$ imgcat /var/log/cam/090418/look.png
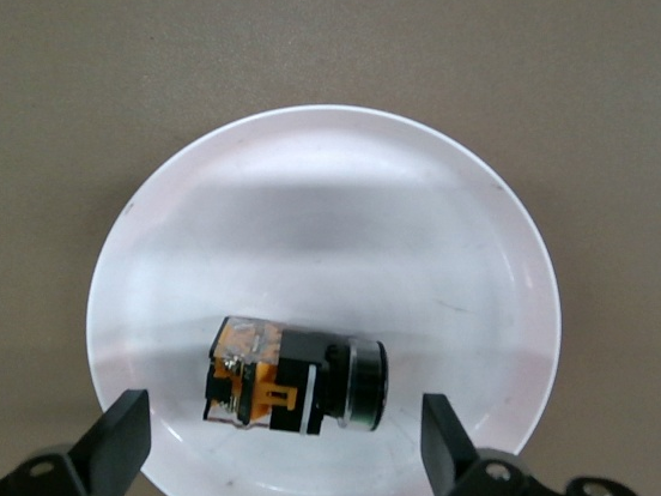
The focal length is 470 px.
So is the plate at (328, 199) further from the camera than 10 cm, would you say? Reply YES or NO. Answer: YES
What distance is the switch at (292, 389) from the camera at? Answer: 16.8 cm from the camera.
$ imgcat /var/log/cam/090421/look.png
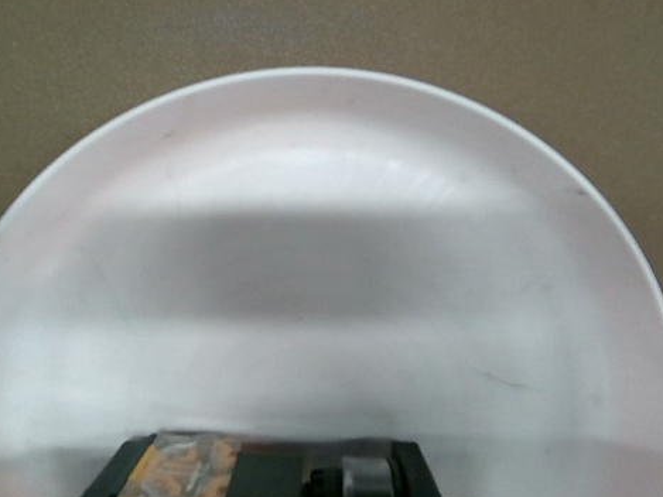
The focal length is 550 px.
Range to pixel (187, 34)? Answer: Depth: 13.7 cm.
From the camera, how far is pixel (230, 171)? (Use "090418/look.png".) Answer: Its depth is about 17.8 cm.
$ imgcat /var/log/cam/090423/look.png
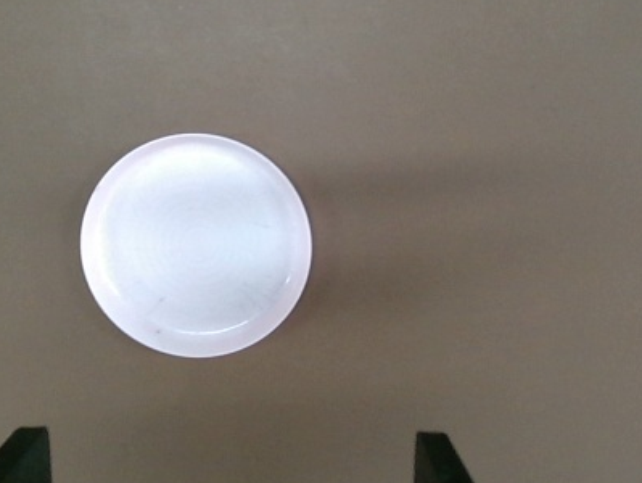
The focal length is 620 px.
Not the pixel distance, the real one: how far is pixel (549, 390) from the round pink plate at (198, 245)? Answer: About 33.3 cm.
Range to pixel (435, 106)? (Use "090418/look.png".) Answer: The camera is 18.2 cm from pixel (435, 106).
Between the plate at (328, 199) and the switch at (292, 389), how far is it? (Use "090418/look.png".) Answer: Roughly 7.4 cm in a straight line.
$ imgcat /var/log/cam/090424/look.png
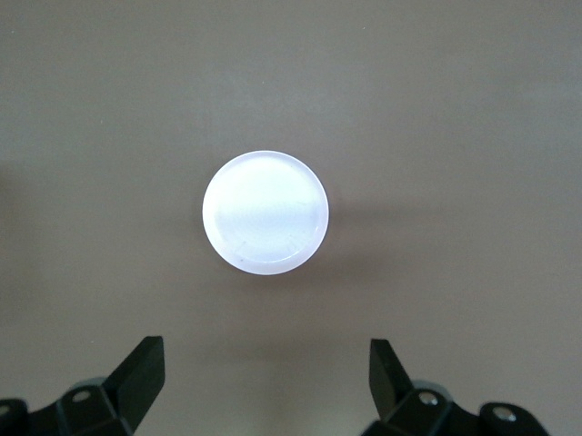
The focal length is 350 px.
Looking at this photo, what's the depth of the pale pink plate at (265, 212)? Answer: Close to 53.4 cm.
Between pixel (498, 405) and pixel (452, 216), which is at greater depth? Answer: Pixel (452, 216) lies farther out.
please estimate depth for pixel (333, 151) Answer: Close to 52.2 cm.
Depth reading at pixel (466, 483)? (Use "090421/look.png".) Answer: Estimated at 15.0 cm.
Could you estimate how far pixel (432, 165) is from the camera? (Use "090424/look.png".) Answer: About 52.7 cm.
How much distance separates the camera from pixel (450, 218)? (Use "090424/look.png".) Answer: It's roughly 54.0 cm from the lens.
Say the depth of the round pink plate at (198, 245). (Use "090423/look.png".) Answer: Approximately 51.2 cm.
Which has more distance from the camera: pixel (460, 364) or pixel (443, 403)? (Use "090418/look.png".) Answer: Pixel (460, 364) is the more distant one.
